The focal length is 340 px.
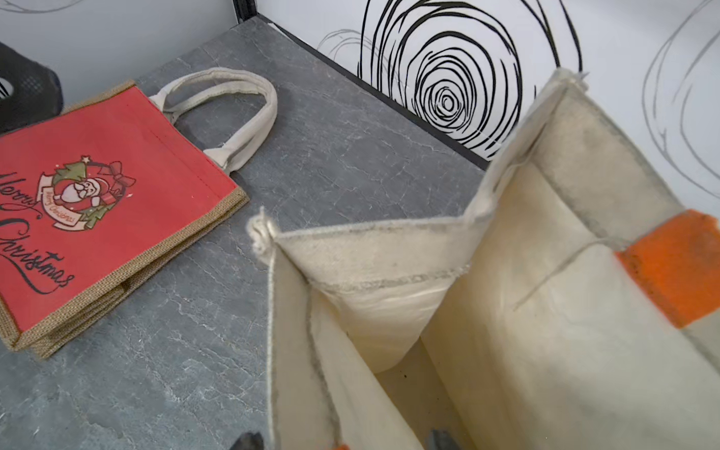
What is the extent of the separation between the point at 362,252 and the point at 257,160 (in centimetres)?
38.4

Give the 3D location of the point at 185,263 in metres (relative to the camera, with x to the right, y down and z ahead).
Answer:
(-0.192, 0.040, 0.366)

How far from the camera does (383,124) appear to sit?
488mm

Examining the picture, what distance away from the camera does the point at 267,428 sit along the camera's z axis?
0.293 m

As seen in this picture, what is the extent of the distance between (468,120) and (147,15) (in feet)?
1.734

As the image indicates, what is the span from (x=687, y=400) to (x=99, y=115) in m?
0.588

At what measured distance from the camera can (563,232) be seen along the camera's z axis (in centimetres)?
15.2

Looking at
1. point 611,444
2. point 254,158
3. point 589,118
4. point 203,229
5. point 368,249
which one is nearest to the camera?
point 368,249

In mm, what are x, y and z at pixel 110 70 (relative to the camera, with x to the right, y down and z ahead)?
(-407, -233, 557)

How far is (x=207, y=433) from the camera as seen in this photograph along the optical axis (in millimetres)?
279

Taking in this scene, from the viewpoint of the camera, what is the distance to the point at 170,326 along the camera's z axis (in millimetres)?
328

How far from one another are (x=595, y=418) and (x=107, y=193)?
471 mm

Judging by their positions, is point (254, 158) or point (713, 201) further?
point (254, 158)

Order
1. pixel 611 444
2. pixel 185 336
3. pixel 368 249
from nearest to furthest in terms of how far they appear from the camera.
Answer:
pixel 368 249
pixel 611 444
pixel 185 336

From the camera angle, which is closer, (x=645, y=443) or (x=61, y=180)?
(x=645, y=443)

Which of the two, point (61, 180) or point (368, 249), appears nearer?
point (368, 249)

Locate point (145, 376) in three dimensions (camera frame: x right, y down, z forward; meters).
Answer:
(-0.201, 0.132, 0.302)

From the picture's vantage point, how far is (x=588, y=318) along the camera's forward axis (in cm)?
15.5

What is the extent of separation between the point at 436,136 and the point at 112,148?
1.368ft

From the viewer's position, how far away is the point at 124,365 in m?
0.306

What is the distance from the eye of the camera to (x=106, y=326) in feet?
1.066

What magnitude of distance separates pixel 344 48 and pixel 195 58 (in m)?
0.240

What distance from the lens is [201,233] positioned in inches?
14.88
